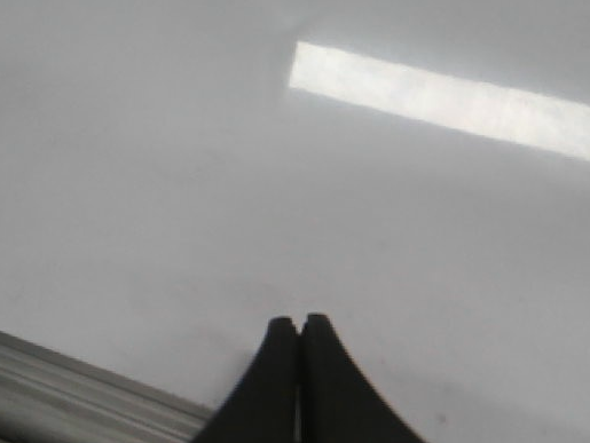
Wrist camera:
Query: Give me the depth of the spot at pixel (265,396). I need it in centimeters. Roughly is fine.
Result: Around 8 cm.
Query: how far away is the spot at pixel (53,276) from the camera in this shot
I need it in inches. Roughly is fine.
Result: 6 in from the camera.
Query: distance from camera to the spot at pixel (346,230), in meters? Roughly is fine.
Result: Around 0.16 m.
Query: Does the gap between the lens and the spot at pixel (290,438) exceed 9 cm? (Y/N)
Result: N
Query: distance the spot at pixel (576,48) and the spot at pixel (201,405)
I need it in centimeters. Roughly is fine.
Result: My estimate is 15 cm.
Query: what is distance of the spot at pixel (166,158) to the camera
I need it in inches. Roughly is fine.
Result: Close to 7 in.
